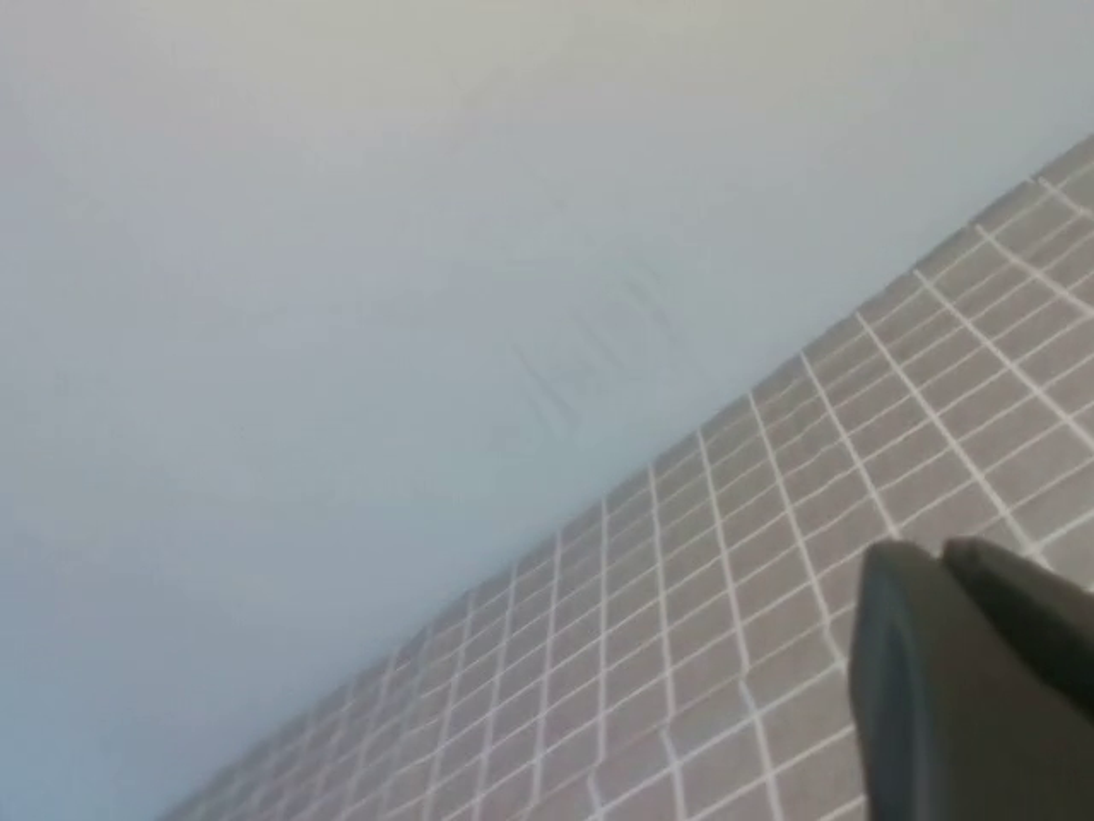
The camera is 29 cm above the work surface.
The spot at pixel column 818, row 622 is 0 cm above the work surface.
